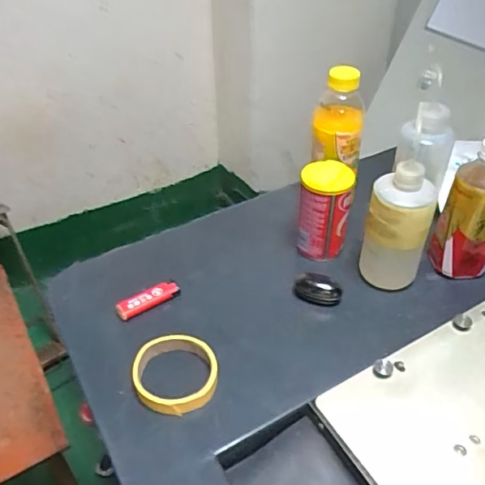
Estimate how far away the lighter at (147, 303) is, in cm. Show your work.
Edge pixels: (117, 314), (177, 285)
Physical size ≈ 8.3 cm
Size in the image = sqrt((177 - 117)^2 + (314 - 285)^2) = 67 px
Focal length ≈ 500 px
Distance = focal length * physical size / size in the image = 500 * 8.3 / 67 = 61.9 cm
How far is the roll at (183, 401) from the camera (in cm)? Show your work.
Edge pixels: (131, 374), (218, 374)
Physical size ≈ 9.4 cm
Size in the image = 218 - 131 = 87 px
Distance = focal length * physical size / size in the image = 500 * 9.4 / 87 = 54.0 cm
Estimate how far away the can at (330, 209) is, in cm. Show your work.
Edge pixels: (328, 159), (323, 260)
Physical size ≈ 13.4 cm
Size in the image = sqrt((328 - 323)^2 + (260 - 159)^2) = 101 px
Distance = focal length * physical size / size in the image = 500 * 13.4 / 101 = 66.3 cm
